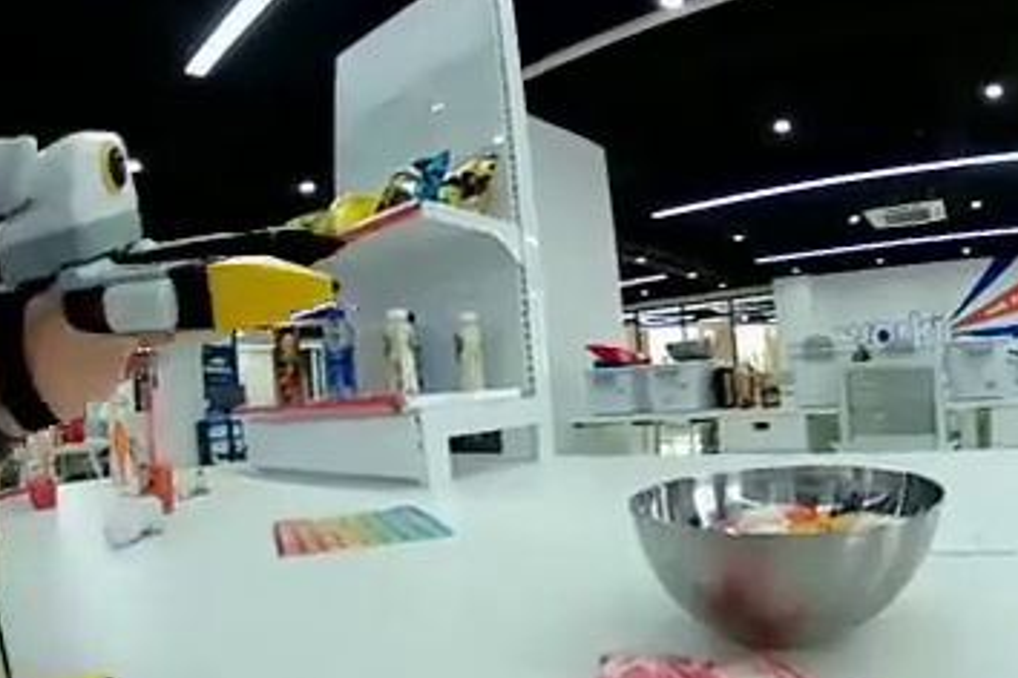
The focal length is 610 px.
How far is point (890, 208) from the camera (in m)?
4.961
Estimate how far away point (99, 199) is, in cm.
23.5
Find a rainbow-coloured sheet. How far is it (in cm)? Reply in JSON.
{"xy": [314, 544], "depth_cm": 68.7}
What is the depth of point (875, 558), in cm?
24.0
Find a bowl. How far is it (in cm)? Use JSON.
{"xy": [760, 587], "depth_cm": 26.4}
